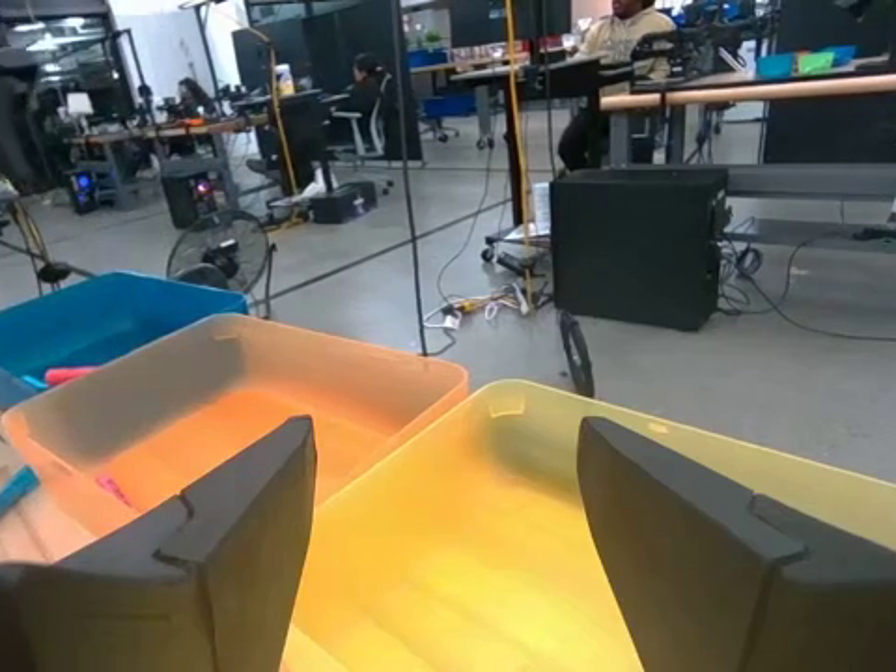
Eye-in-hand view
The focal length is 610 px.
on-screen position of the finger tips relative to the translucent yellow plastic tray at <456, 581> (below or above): Above.
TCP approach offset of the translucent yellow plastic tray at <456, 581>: 14.1 centimetres.
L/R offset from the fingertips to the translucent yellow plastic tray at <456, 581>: Right: 2.0 centimetres.
